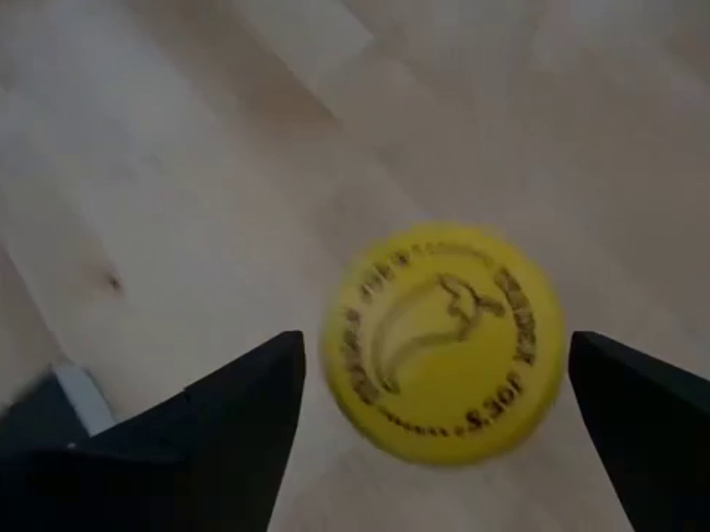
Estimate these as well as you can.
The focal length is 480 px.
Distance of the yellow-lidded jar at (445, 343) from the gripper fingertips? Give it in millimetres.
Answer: 20 mm
